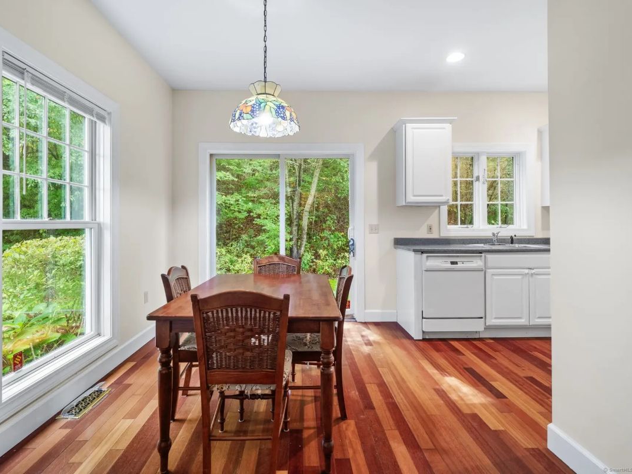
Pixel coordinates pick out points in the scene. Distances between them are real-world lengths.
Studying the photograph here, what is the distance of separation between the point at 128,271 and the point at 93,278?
0.36m

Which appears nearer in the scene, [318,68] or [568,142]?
[568,142]

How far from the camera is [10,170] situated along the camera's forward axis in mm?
1783

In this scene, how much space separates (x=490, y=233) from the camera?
408 centimetres

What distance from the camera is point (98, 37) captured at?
2.48 meters

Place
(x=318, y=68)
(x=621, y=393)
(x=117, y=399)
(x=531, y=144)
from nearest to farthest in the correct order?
(x=621, y=393) → (x=117, y=399) → (x=318, y=68) → (x=531, y=144)

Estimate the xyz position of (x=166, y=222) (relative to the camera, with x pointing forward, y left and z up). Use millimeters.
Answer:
(3793, 1696, 163)

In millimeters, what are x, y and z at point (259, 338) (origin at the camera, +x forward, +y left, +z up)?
(1416, 239, -425)

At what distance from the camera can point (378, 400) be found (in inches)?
87.5

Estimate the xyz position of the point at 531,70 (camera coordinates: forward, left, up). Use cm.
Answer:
(358, -222, 172)

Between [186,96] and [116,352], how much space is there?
113 inches

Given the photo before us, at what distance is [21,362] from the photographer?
1.87 metres

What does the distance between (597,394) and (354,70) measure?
3.24 m

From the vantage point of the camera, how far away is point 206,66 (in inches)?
134

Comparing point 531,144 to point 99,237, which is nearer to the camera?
point 99,237

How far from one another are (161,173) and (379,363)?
2920 millimetres

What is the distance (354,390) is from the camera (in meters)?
2.36

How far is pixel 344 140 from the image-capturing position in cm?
404

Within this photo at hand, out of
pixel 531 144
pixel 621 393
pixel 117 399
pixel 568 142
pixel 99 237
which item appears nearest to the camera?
pixel 621 393

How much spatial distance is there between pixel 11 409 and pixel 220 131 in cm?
315

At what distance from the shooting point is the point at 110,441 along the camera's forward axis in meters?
1.74

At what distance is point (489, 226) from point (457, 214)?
16.0 inches
